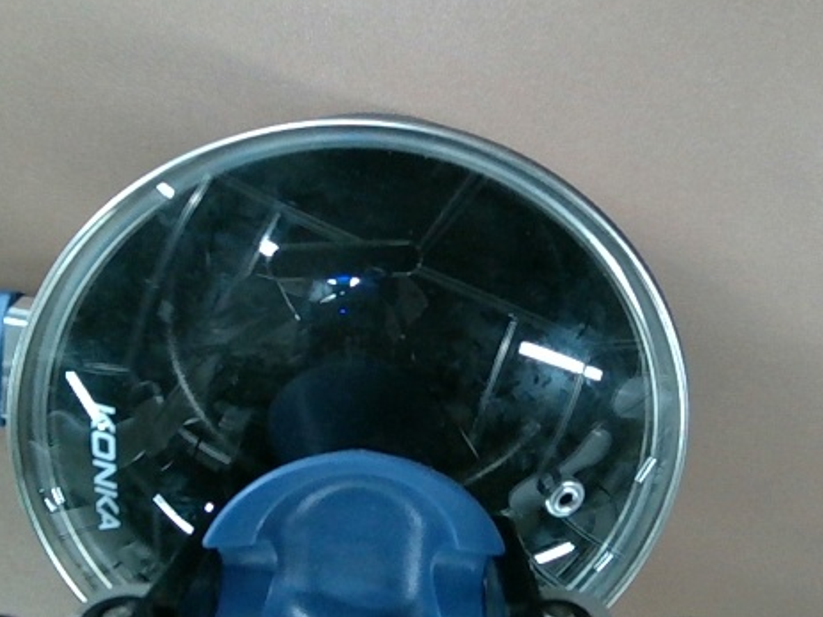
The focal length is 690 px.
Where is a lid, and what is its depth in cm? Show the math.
Pixel: (372, 283)
Endpoints: (19, 356), (682, 361)
Span in pixels = √((682 − 19)² + (361 − 356)²) = 663 px
Physical span ≈ 16.0 cm
Depth = focal length × physical span / span in pixels = 690 × 16.0 / 663 = 16.7 cm
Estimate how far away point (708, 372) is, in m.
0.28
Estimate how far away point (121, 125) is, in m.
0.24
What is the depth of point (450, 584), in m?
0.13
